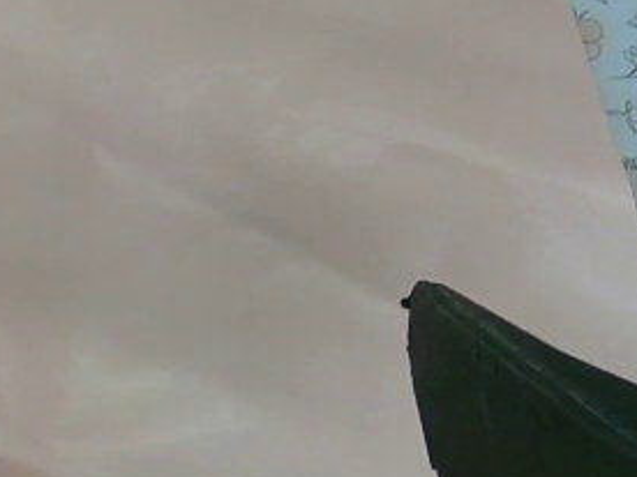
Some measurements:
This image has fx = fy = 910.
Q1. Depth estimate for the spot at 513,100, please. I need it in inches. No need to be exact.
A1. 14 in.

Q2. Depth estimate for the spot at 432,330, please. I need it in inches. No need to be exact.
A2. 6 in.

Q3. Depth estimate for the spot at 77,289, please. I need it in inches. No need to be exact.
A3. 14 in.

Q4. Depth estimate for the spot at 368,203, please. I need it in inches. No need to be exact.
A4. 14 in.

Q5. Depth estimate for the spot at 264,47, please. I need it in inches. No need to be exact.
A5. 14 in.

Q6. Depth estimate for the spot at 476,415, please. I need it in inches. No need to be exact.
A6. 5 in.

